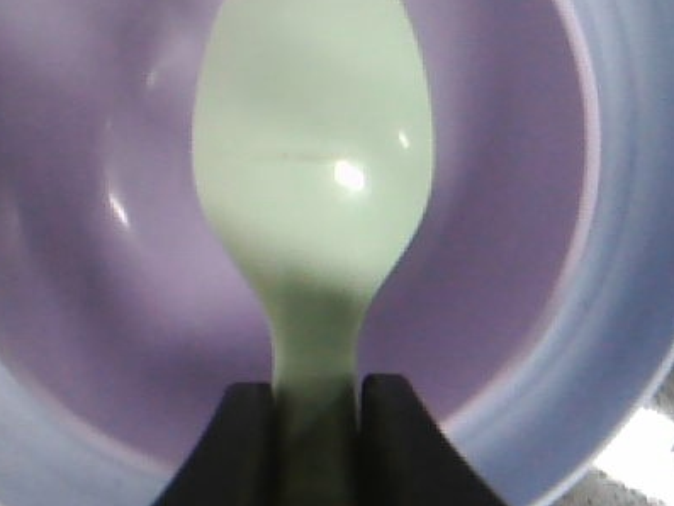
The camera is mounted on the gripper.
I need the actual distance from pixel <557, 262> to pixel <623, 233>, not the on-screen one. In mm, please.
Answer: 40
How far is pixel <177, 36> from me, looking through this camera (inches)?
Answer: 8.3
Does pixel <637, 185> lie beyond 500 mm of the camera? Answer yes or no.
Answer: No
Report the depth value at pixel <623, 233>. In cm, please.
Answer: 20.9
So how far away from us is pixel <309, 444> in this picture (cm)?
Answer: 11.1
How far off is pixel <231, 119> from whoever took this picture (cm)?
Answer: 12.5
